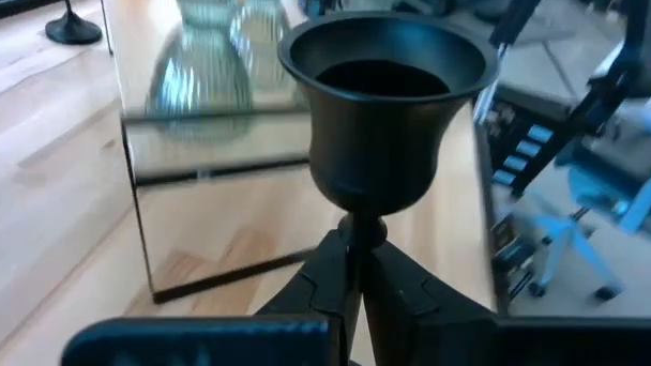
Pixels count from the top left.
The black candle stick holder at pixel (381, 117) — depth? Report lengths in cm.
6.9 centimetres
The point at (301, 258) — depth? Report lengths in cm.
34.2 centimetres
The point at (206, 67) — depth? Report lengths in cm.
19.3 centimetres
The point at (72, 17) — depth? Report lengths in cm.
50.5 centimetres
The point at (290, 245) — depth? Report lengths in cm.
34.9 centimetres
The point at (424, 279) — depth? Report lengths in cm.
7.2 centimetres
